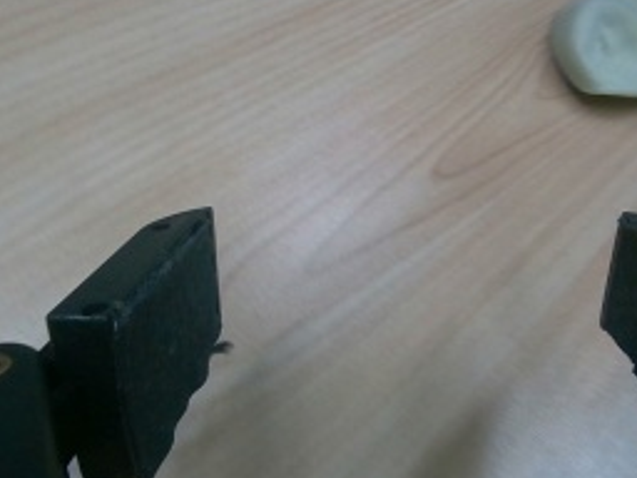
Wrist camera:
| estimated 3D distance, the point at column 503, row 469 to the point at column 232, row 220 (centimeters) | 8.4 |
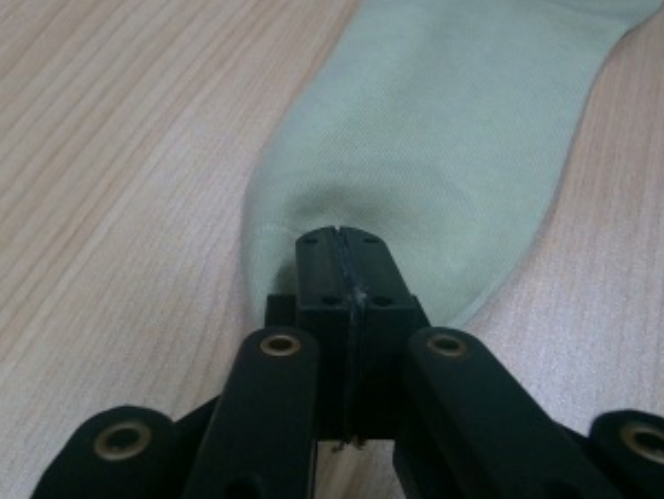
| estimated 3D distance, the point at column 175, row 142 to the sock located at column 451, row 122 (centimeters) | 7.7 |
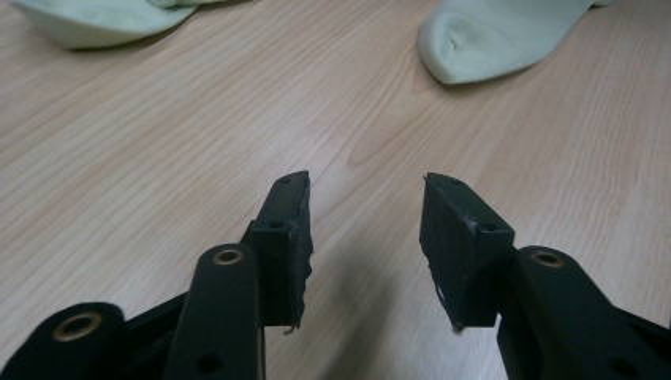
| estimated 3D distance, the point at column 347, row 64 to the folded sock located at column 98, row 19 (centimeters) | 12.2 |
